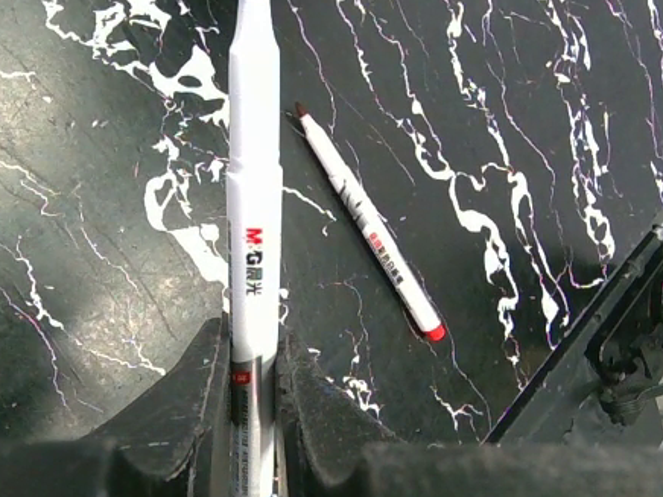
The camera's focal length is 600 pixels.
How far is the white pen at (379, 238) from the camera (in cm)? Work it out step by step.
Actual size ≈ 13.4 cm
Edges: (297, 103), (440, 339)
Size in the image = √((440 − 297)² + (339 − 103)²) = 276 px
Depth = focal length × actual size ÷ size in the image = 600 × 13.4 ÷ 276 = 29.1 cm
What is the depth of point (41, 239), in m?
0.202
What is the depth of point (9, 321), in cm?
19.6
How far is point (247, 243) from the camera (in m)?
0.108
